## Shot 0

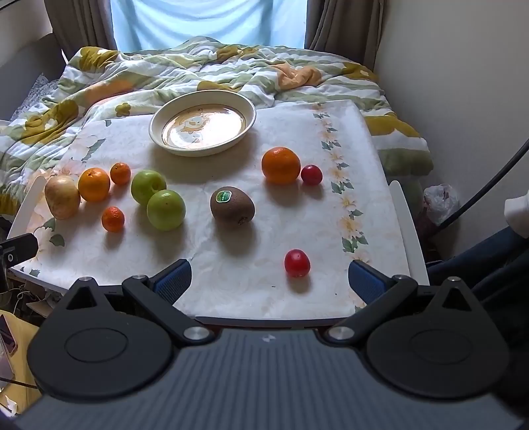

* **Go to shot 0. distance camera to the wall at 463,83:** 56 cm.
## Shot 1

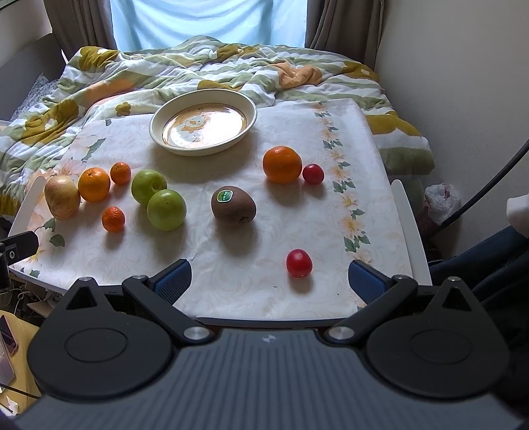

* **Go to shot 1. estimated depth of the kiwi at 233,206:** 29 cm.
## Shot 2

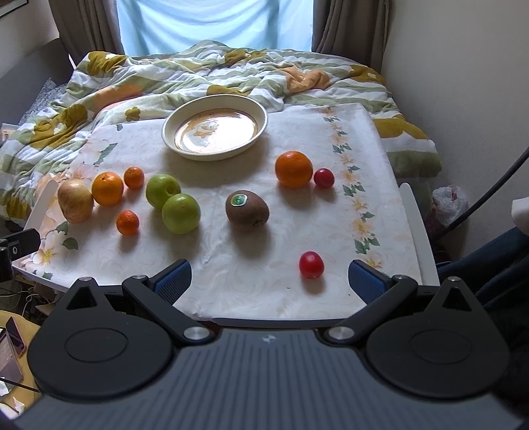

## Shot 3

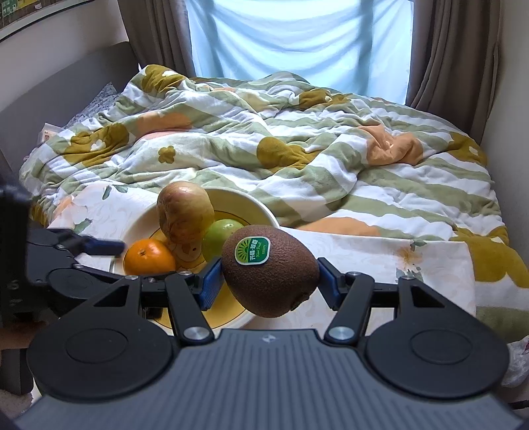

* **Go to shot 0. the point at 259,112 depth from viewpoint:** 48 cm.
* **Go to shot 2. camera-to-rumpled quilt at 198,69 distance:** 101 cm.
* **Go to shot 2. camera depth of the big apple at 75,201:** 29 cm.
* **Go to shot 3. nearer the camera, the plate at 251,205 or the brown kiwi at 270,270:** The brown kiwi.
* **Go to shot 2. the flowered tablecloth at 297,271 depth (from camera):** 29 cm.
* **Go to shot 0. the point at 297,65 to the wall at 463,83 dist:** 74 cm.
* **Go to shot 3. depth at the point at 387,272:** 24 cm.
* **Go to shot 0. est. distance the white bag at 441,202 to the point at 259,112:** 67 cm.
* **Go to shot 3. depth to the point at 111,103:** 106 cm.
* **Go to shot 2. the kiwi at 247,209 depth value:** 30 cm.
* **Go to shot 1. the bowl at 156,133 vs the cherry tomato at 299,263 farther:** The bowl.
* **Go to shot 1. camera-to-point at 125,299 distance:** 8 cm.
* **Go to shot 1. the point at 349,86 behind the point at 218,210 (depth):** 61 cm.
